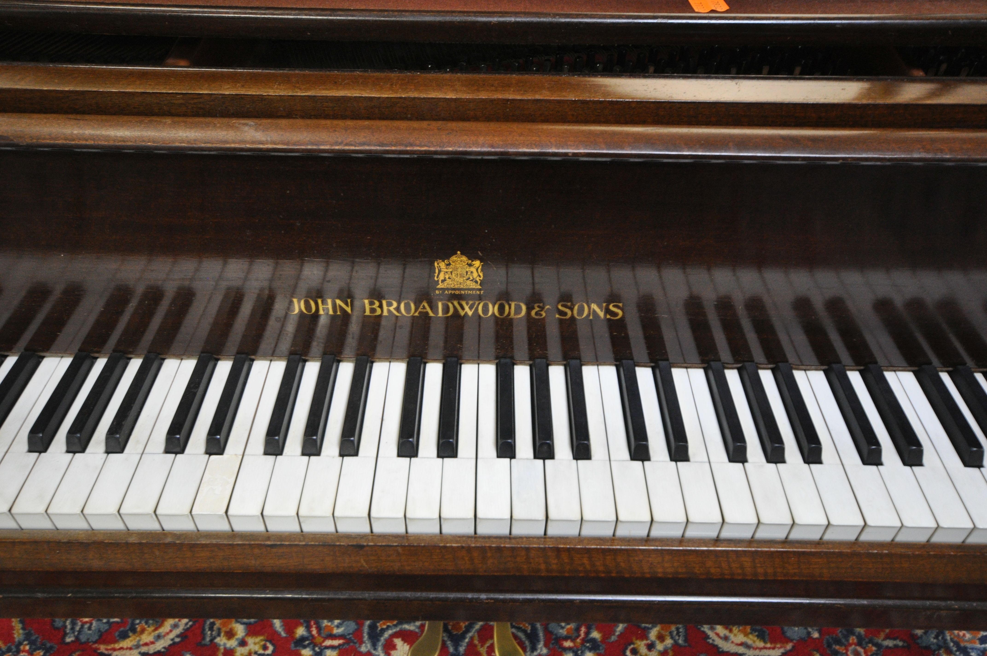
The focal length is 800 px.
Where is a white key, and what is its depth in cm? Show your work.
Location: (127, 460)
Edge pixels: (96, 530), (173, 360)
Size in pixels = sqrt((173 - 96)^2 + (530 - 360)^2) = 187 px
True size: about 13.2 cm
Distance from the camera = focal length * true size / size in pixels = 800 * 13.2 / 187 = 56.5 cm
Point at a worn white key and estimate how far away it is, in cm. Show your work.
Location: (155, 460)
Edge pixels: (133, 530), (187, 358)
Size in pixels = sqrt((187 - 133)^2 + (530 - 358)^2) = 180 px
True size: about 12.7 cm
Distance from the camera = focal length * true size / size in pixels = 800 * 12.7 / 180 = 56.4 cm
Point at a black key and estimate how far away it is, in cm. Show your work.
Location: (59, 403)
Edge pixels: (32, 452), (87, 353)
Size in pixels = sqrt((87 - 32)^2 + (452 - 353)^2) = 113 px
True size: about 8.5 cm
Distance from the camera = focal length * true size / size in pixels = 800 * 8.5 / 113 = 60.2 cm
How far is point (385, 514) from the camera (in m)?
0.547
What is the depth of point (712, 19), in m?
0.540
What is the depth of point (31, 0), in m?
0.533
